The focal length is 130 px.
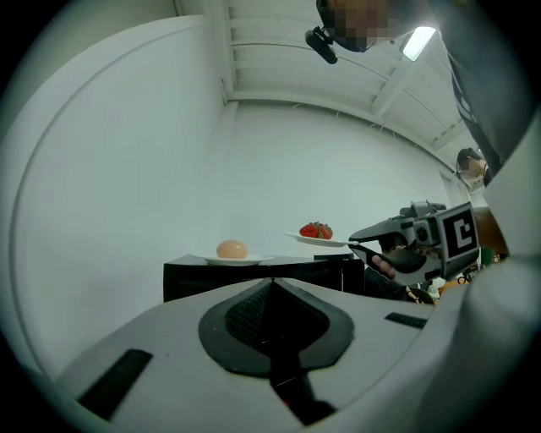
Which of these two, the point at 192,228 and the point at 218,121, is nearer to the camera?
the point at 192,228

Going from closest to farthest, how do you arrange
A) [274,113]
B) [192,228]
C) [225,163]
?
[192,228]
[225,163]
[274,113]

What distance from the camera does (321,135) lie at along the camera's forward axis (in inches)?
48.45

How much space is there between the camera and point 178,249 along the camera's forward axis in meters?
0.658

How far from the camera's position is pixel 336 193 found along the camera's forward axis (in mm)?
1095

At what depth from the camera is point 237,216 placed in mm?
984

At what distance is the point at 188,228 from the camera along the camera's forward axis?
0.769 m

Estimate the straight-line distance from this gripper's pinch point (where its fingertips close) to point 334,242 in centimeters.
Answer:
15.0

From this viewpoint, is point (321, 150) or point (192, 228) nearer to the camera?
point (192, 228)

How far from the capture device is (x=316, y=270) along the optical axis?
259 mm

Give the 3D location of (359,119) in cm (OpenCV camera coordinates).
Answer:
(127.9, -139.9, 135.8)

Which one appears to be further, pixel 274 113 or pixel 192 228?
pixel 274 113

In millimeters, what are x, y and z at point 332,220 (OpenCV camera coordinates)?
(534, 33, 1042)

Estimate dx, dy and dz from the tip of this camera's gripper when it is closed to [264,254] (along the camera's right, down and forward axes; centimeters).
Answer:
(-6.0, 23.3, 83.5)

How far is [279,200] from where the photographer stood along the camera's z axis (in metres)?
1.041

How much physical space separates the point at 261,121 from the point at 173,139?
1012 mm

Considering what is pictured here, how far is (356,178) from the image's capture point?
115.1 cm

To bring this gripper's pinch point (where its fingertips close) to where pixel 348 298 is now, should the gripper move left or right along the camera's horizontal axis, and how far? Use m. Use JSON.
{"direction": "right", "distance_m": 0.042}

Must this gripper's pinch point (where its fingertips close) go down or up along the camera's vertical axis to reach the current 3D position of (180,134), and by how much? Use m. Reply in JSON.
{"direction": "up", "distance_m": 0.552}

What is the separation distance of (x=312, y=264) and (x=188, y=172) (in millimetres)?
894

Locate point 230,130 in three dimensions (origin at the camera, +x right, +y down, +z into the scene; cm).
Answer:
(-40.8, -86.4, 111.1)

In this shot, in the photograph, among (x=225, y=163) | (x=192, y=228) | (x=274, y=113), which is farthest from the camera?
(x=274, y=113)

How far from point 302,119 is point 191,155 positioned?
126.7 cm

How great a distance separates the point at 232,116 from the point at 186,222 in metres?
1.222

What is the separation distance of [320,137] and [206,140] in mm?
1158

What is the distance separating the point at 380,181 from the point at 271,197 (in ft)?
4.220

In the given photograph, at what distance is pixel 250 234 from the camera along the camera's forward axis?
966mm
